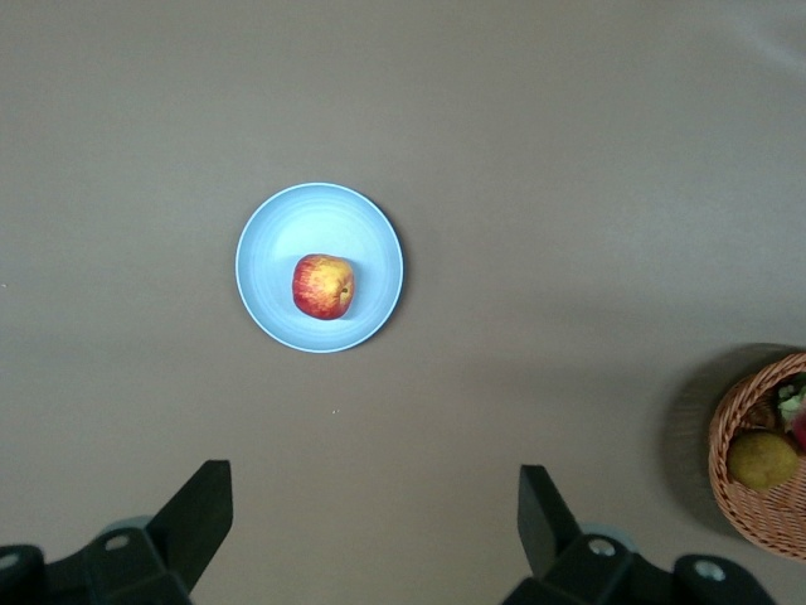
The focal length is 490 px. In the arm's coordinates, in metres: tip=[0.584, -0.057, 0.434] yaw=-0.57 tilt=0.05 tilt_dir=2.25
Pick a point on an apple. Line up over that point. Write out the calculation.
Apple: at (323, 286)
Where the gripper would land: (417, 333)
Gap right in the image ≈ -0.098 m
Gap up in the image ≈ 0.061 m
Image right, in the arm's axes = (cos(yaw), sin(yaw)) = (cos(-0.57), sin(-0.57)) = (0.842, -0.540)
Image up, in the arm's axes = (-sin(yaw), cos(yaw)) = (0.540, 0.842)
Move = gap right × image right + gap up × image up = -0.098 × (0.842, -0.540) + 0.061 × (0.540, 0.842) = (-0.050, 0.104) m
New position = tip + move = (0.584, -0.057) + (-0.050, 0.104) = (0.534, 0.047) m
Distance to move = √((-0.050)² + 0.104²) = 0.115 m
Lined up to begin with (within 0.02 m)? 0.115 ≥ 0.02, so no
